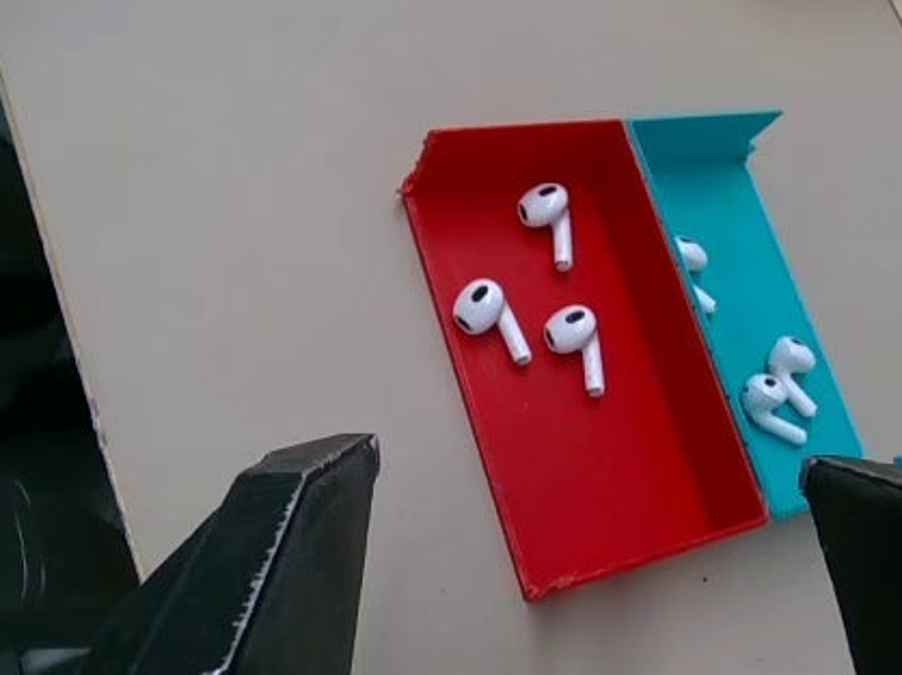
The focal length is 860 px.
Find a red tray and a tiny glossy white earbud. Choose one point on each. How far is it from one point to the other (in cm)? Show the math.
Red tray: pixel (626, 479), depth ≈ 28.6 cm
Tiny glossy white earbud: pixel (484, 307), depth ≈ 27.4 cm
Offset across the image ≈ 7.3 cm
Depth offset = 28.6 - 27.4 = 1.2 cm
Total distance = √(offset across the image² + depth offset²) = √(7.3² + 1.2²) = 7.4 cm
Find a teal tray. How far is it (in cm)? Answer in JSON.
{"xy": [693, 156], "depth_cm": 33.8}
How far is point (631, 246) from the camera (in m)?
0.304
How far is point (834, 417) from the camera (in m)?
0.324
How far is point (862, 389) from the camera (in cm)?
33.6
